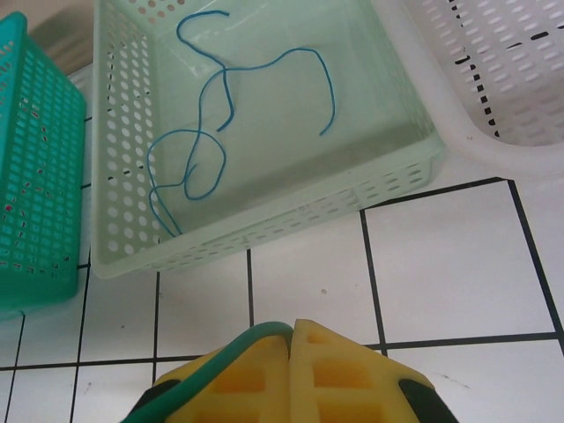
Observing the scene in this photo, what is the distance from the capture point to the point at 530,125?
0.229 m

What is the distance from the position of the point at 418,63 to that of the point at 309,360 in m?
0.152

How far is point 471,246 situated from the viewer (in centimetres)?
22.7

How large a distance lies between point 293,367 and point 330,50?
309mm

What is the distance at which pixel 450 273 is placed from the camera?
0.746 ft

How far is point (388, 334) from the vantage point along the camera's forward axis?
23.3 centimetres

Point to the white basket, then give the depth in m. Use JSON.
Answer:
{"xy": [511, 79], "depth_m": 0.240}

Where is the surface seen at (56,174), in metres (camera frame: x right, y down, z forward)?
(-0.245, -0.044, 0.376)

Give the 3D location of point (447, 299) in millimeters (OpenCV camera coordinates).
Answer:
(107, 54, 224)

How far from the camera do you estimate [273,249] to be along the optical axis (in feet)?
0.941

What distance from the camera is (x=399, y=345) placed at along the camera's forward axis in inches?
8.99

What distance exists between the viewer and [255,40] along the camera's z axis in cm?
36.1

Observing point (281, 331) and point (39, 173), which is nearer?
point (281, 331)

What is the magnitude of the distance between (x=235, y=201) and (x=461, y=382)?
216 mm

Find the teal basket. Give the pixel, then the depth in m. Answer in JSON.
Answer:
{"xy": [35, 176], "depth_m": 0.347}

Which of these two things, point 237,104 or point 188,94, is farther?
point 188,94

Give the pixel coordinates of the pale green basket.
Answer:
[264,225]

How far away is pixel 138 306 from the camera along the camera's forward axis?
0.331 m

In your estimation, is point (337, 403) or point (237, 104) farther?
point (237, 104)

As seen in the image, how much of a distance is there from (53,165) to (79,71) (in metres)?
0.198
